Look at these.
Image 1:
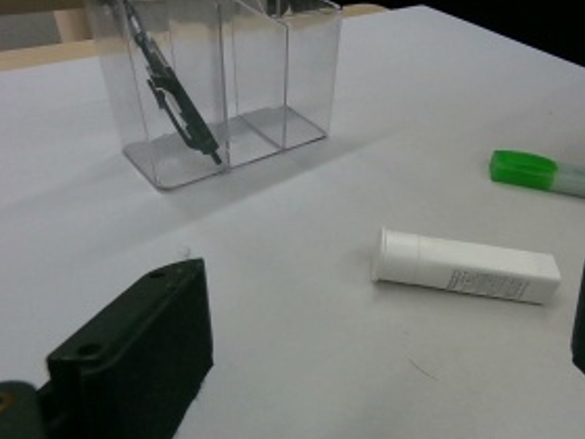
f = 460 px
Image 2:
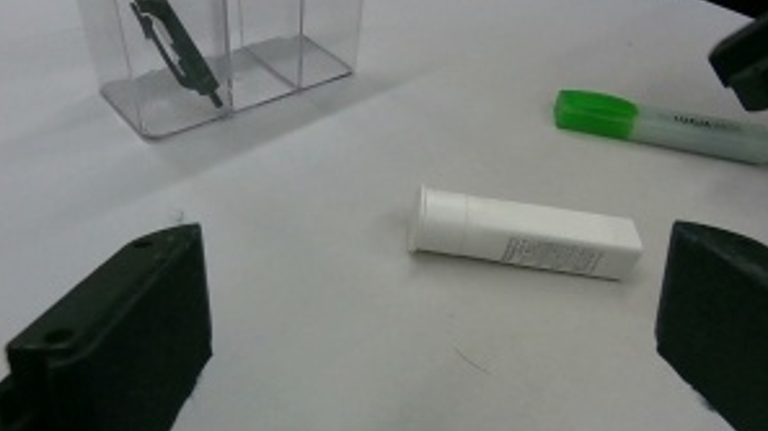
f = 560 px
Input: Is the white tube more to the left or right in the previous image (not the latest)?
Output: Right.
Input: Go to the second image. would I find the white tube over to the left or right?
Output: Right.
